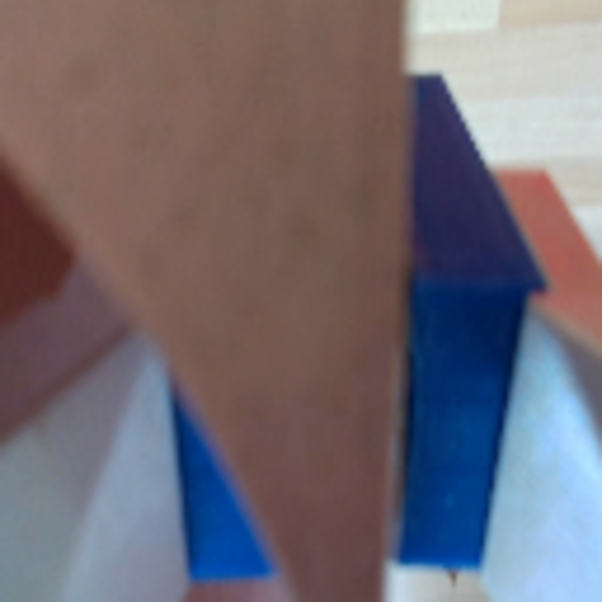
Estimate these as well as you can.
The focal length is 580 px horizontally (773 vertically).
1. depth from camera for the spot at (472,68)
31.6 cm
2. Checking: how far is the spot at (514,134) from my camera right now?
34.2 cm
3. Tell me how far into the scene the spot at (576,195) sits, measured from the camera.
37.1 cm
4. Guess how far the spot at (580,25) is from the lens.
30.5 cm
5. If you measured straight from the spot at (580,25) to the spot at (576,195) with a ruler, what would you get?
9.2 cm
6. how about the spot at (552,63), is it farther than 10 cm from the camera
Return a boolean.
true
